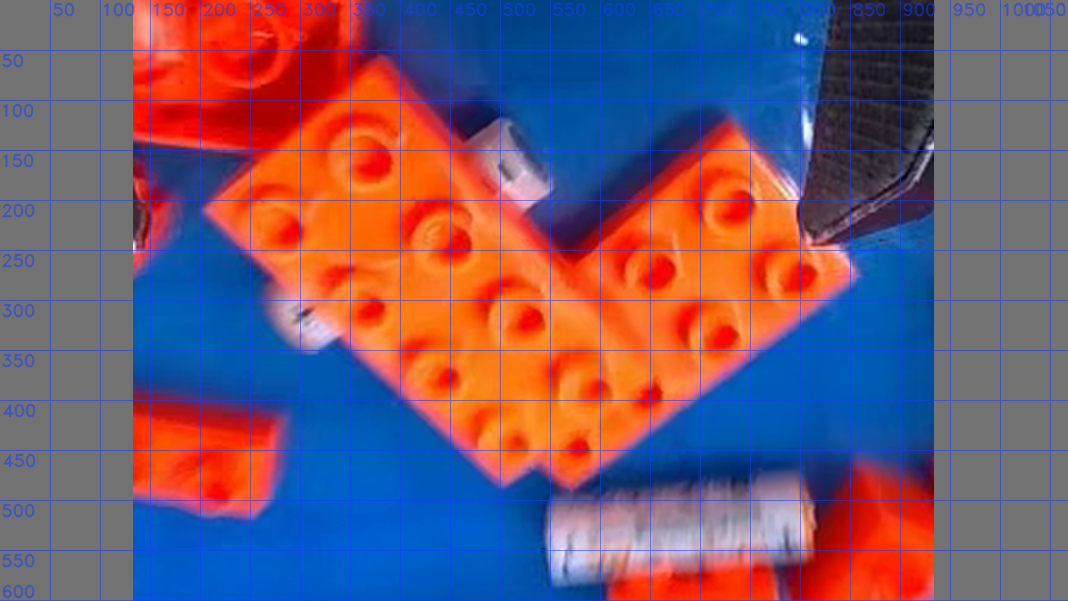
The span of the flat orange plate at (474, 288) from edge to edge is 3 cm.
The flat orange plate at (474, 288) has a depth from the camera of 14 cm.
